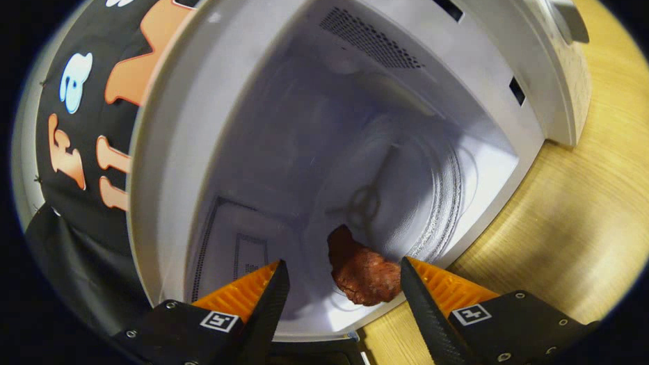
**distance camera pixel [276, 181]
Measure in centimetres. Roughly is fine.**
It's roughly 32 centimetres from the lens.

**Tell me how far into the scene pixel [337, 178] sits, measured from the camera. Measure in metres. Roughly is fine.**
Looks like 0.32 metres.

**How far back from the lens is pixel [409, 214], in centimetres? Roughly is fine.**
Depth: 20 centimetres.

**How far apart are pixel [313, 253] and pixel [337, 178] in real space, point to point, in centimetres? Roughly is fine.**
Looks like 13 centimetres.

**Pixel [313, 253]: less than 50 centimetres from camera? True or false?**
true

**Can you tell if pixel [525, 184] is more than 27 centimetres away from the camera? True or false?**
false

